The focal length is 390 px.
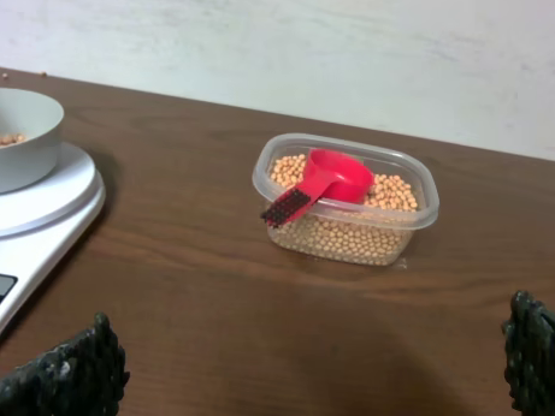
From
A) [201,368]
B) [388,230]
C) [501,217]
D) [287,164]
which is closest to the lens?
[201,368]

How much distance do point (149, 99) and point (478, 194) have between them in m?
0.48

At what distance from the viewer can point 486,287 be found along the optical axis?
0.35 meters

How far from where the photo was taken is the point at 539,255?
0.40 meters

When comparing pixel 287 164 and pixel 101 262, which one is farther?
pixel 287 164

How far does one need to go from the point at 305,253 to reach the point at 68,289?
190 millimetres

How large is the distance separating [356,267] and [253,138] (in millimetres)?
255

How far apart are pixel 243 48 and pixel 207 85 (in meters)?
0.08

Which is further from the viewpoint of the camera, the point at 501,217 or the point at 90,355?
the point at 501,217

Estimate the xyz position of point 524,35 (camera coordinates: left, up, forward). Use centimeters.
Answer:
(-33.5, 23.4, 50.4)

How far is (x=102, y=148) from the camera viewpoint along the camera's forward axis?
0.47 m

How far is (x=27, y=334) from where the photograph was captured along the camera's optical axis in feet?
0.88

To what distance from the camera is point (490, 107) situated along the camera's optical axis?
1.846 feet

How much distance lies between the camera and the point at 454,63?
0.54m

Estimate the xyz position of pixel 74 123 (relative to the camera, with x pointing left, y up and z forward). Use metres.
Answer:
(0.257, 0.108, 0.509)

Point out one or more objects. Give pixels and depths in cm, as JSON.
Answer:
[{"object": "pale wall", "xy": [403, 53], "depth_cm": 53.6}]

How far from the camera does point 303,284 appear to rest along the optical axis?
329 mm

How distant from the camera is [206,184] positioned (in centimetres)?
43.3
